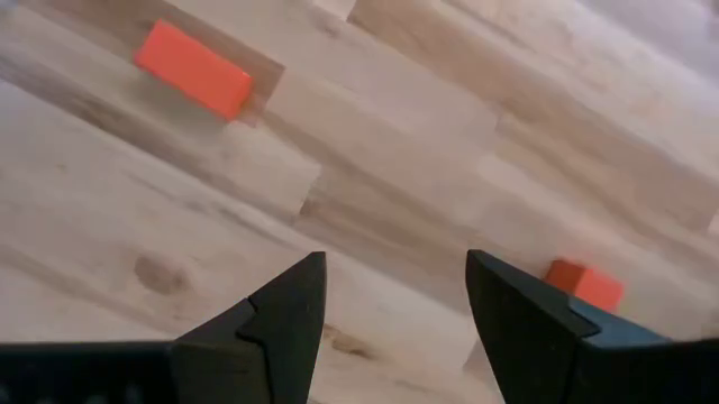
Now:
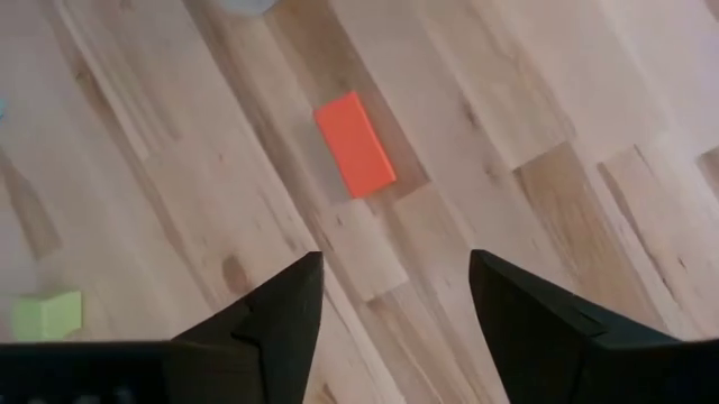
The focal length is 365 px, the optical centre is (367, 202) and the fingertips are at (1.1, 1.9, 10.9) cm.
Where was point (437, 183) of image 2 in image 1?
[292, 67]
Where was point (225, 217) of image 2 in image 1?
[107, 223]
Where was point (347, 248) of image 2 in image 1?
[249, 174]
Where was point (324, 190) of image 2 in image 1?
[194, 134]
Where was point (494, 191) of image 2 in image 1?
[342, 44]
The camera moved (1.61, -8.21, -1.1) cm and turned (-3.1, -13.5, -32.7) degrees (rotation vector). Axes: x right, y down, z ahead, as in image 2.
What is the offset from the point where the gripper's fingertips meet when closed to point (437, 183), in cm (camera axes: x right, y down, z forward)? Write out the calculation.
Match in image 1: (292, 67)
Lens distortion: small
Without the rotation = (292, 67) rotated by (3.1, 13.5, 32.7) degrees = (466, 49)
Shift in y = 49 − 183 = -134 px
Pixels from centre = 49 − 202 = -153 px
Depth = (focal length × move down − pixels from centre × move ahead) ÷ shift = (365 × (-8.21) − (-153) × (-1.1)) ÷ (-134) = (-2996.65 − 168.3) ÷ (-134) = -3164.95 ÷ (-134) = 23.6 cm
Right of the camera = (x − centre x) × depth ÷ focal length = (437 − 367) × 23.6 ÷ 365 = 4.5 cm
Down from the camera = (y − centre y) × depth ÷ focal length = (183 − 202) × 23.6 ÷ 365 = -1.2 cm
From the fingertips = (right, down, depth) − fingertips = (4.5, -1.2, 23.6) − (1.1, 1.9, 10.9) = (3.4, -3.1, 12.7) cm
Between the fingers? no
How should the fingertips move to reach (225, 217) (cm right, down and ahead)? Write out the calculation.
Match in image 1: (107, 223)
Lens distortion: small
Without the rotation = (107, 223) rotated by (3.1, 13.5, 32.7) degrees = (245, 97)
Shift in y = 97 − 217 = -120 px
Pixels from centre = 97 − 202 = -105 px
Depth = (focal length × move down − pixels from centre × move ahead) ÷ shift = (365 × (-8.21) − (-105) × (-1.1)) ÷ (-120) = (-2996.65 − 115.5) ÷ (-120) = -3112.15 ÷ (-120) = 25.9 cm
Right of the camera = (x − centre x) × depth ÷ focal length = (225 − 367) × 25.9 ÷ 365 = -10.1 cm
Down from the camera = (y − centre y) × depth ÷ focal length = (217 − 202) × 25.9 ÷ 365 = 1.1 cm
From the fingertips = (right, down, depth) − fingertips = (-10.1, 1.1, 25.9) − (1.1, 1.9, 10.9) = (-11.2, -0.8, 15.0) cm
Between the fingers? no
